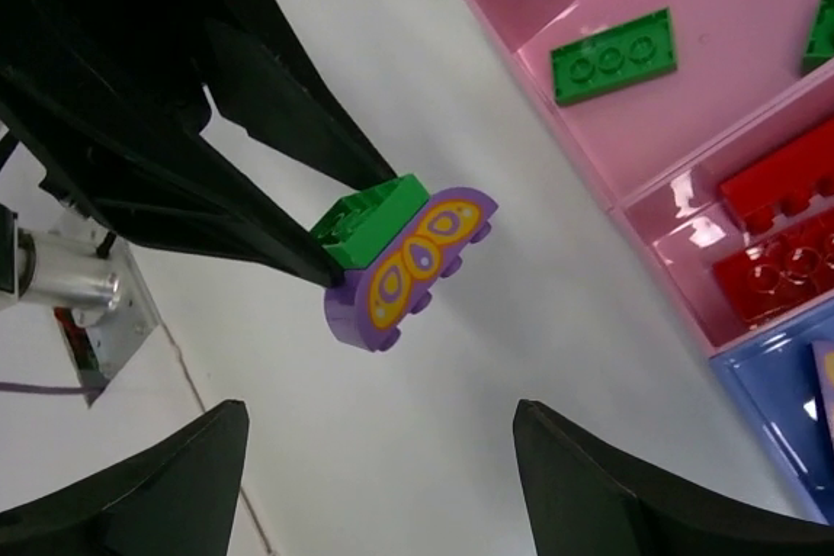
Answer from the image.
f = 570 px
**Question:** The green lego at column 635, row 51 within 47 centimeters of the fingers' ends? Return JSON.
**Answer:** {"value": true}

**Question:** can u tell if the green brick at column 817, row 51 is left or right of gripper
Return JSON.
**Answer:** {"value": "right"}

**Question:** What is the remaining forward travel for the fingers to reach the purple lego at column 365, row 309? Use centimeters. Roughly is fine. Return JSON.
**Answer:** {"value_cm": 4}

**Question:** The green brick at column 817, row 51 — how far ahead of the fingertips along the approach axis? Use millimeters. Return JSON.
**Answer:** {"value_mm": 183}

